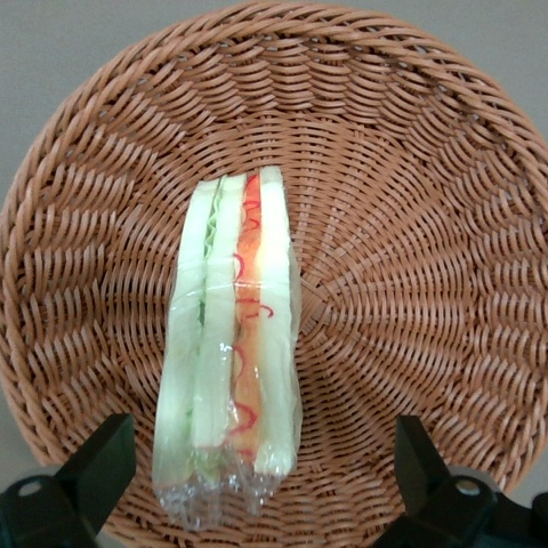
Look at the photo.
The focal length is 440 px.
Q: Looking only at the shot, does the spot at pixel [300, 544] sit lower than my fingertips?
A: Yes.
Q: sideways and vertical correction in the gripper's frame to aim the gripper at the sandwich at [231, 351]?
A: You'd move 1.4 cm left and 2.5 cm up.
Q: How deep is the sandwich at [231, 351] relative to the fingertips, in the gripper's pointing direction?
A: Around 0.7 cm to go.
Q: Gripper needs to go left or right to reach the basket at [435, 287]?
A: I'm going with right.
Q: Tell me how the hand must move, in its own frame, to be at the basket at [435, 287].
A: You'd move 9.2 cm right, 3.1 cm up and 10.3 cm forward.
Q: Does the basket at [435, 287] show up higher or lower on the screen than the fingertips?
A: The basket at [435, 287] is higher in the photo.
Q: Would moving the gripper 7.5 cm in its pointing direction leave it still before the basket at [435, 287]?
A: Yes
